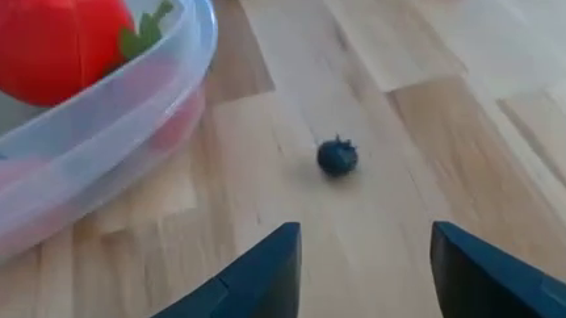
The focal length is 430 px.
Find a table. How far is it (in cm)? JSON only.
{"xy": [560, 166], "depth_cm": 16.4}
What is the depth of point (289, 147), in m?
0.171
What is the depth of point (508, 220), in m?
0.151
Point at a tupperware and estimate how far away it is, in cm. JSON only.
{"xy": [152, 74], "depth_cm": 13.3}
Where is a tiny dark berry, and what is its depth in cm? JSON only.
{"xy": [339, 158], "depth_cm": 16.0}
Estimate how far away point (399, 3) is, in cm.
22.8
